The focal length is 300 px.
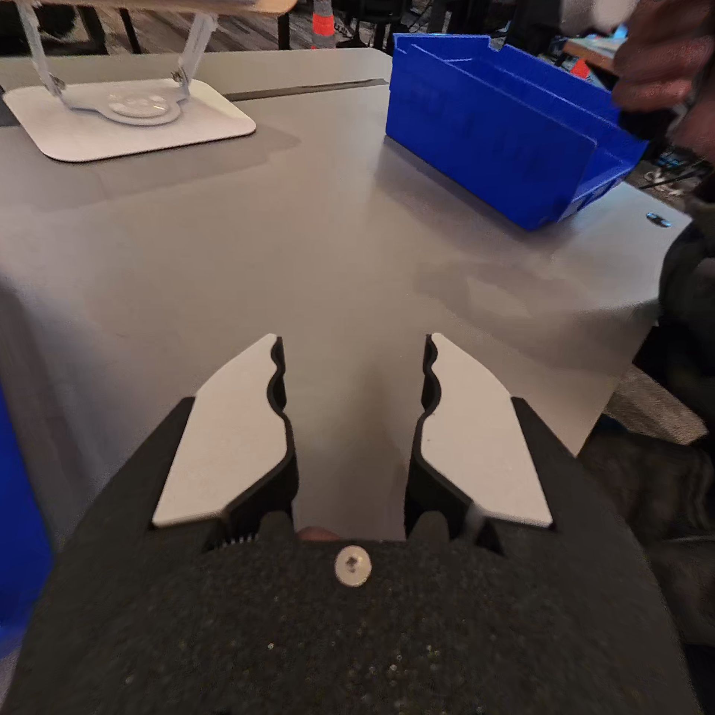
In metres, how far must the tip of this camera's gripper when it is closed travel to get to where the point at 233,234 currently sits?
0.20

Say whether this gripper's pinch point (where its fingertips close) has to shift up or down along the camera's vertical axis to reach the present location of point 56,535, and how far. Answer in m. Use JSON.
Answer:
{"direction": "down", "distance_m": 0.094}

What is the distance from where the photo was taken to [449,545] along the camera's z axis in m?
0.05

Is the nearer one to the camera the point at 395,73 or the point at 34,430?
the point at 34,430

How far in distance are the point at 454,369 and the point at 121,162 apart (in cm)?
39.6

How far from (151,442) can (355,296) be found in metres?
0.21

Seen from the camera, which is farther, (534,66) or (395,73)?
(534,66)

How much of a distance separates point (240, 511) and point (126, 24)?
1.95 metres

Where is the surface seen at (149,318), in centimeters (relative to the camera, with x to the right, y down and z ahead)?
(-14.9, -2.8, 21.5)

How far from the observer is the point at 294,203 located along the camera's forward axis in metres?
0.32

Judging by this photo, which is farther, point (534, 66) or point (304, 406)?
point (534, 66)

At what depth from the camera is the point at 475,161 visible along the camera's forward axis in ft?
1.21

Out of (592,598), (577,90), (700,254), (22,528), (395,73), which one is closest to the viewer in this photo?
(592,598)

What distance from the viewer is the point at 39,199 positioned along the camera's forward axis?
0.849ft

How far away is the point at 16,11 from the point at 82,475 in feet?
5.31

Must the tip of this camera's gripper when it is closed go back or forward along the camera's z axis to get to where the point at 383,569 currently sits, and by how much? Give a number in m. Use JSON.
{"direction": "back", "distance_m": 0.095}

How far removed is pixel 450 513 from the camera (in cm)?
6.7

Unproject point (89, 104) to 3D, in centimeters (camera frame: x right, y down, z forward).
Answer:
(-30.1, -28.4, 33.6)

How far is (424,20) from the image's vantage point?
133.31 inches

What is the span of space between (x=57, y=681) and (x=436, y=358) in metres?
0.11

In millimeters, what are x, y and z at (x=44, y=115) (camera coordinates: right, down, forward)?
(-332, -257, 318)

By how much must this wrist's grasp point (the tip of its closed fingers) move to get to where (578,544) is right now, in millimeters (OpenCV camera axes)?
(42, 44, -88)

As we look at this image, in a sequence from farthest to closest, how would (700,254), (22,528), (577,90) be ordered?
(577,90)
(700,254)
(22,528)

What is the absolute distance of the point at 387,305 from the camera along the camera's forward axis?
0.26m

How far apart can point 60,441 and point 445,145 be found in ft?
1.56

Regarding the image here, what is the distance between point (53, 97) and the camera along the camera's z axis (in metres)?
0.34

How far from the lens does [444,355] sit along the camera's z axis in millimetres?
109
